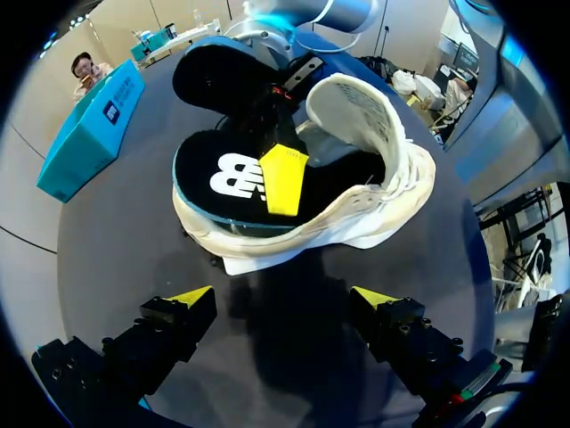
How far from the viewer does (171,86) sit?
1.153 ft

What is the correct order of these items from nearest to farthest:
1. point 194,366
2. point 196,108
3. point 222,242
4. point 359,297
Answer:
point 359,297
point 222,242
point 194,366
point 196,108

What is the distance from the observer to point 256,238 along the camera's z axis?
0.12 meters

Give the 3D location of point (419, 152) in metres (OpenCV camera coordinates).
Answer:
(0.149, -0.073, 0.158)

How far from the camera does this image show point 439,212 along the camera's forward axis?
0.686 feet

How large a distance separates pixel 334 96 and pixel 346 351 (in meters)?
0.24

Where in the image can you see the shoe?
(375, 177)

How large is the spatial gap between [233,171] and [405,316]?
115 mm

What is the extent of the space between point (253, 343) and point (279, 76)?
0.26 metres

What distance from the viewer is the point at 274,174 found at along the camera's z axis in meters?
0.11

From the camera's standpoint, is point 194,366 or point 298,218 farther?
point 194,366

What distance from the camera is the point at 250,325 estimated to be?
0.18 m

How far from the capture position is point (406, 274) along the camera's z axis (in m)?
0.19

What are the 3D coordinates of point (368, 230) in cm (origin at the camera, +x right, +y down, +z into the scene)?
(7.8, 1.1, 16.1)

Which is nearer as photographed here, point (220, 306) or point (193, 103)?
point (193, 103)

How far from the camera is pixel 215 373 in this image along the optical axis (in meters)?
0.16

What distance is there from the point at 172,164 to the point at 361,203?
0.28 meters

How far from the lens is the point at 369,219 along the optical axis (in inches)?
6.08
